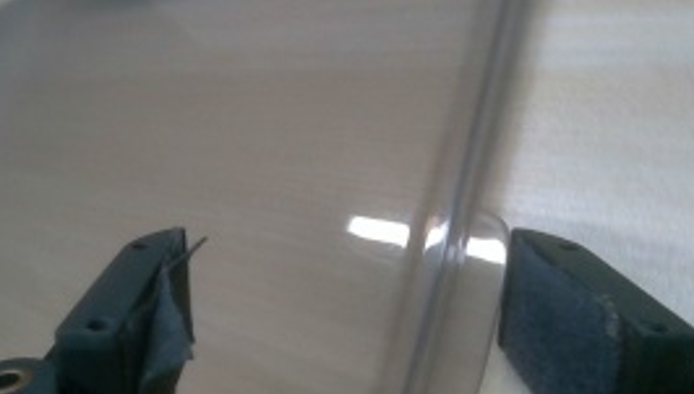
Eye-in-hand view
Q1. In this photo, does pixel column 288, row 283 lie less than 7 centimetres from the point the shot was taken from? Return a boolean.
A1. false

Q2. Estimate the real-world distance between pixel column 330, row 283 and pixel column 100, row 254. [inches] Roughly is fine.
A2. My estimate is 4 inches.

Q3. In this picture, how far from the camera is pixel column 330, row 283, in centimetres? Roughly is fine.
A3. Its depth is about 14 centimetres.

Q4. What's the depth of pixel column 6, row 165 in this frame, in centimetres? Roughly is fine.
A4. It's 25 centimetres away.

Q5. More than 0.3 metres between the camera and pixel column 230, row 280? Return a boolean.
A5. false

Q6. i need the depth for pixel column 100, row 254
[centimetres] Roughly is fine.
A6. Roughly 19 centimetres from the viewpoint.

